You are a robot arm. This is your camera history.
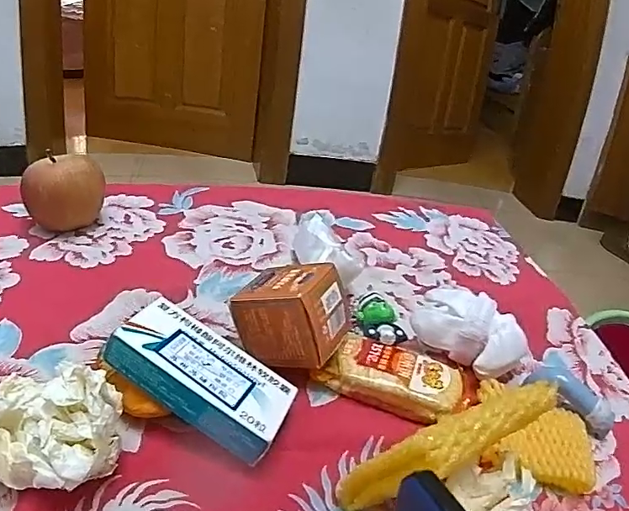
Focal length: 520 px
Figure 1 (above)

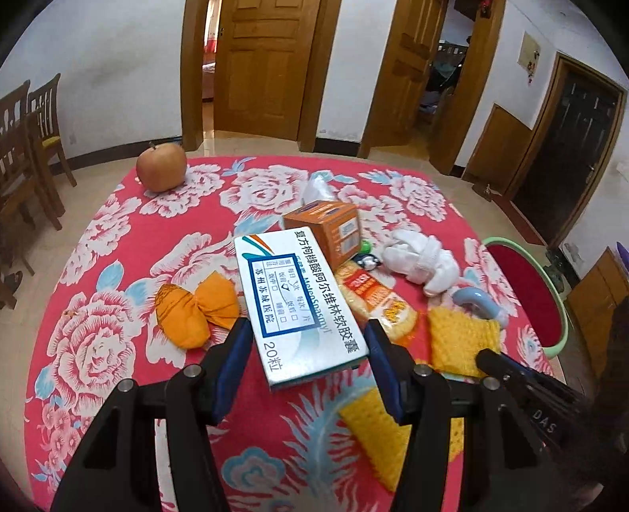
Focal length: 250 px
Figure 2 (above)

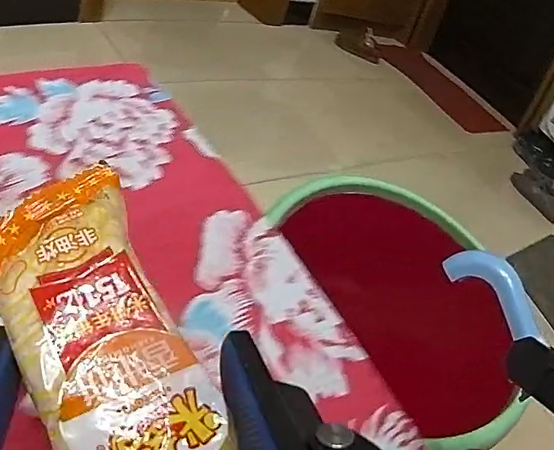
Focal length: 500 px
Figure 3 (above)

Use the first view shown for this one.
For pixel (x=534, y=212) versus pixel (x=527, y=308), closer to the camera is pixel (x=527, y=308).
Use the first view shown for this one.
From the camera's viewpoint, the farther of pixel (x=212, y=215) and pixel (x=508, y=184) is pixel (x=508, y=184).
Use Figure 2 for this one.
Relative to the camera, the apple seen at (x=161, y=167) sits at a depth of 10 in.
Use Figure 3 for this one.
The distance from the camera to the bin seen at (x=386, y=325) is 20 in.
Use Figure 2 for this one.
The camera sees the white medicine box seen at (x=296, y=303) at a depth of 5 in.
